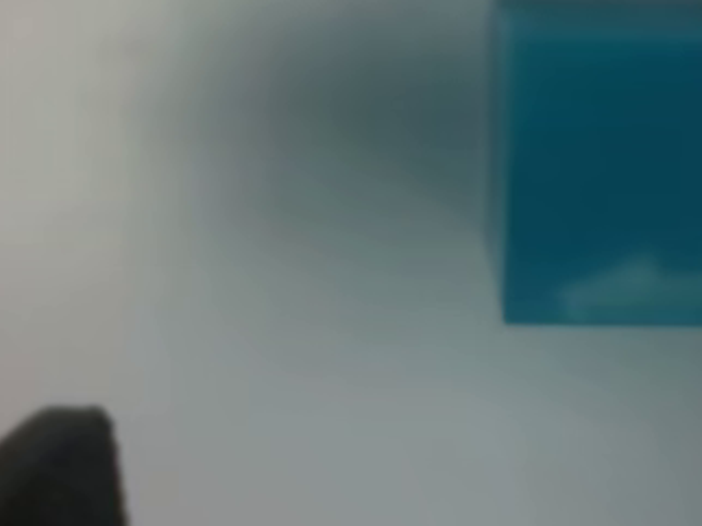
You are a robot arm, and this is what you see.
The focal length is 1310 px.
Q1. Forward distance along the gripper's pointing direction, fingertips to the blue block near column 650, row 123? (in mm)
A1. approx. 57 mm

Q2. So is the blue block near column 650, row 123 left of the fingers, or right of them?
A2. right

